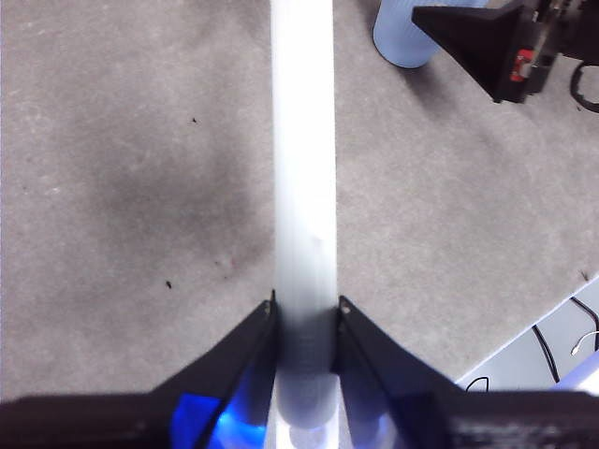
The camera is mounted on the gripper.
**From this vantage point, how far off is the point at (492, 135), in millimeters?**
~366 mm

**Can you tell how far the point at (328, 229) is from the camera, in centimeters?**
~11.8 cm

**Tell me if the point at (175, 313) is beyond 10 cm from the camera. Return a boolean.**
true

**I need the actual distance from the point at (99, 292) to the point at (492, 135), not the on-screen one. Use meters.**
~0.327 m

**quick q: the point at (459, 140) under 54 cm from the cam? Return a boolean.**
true

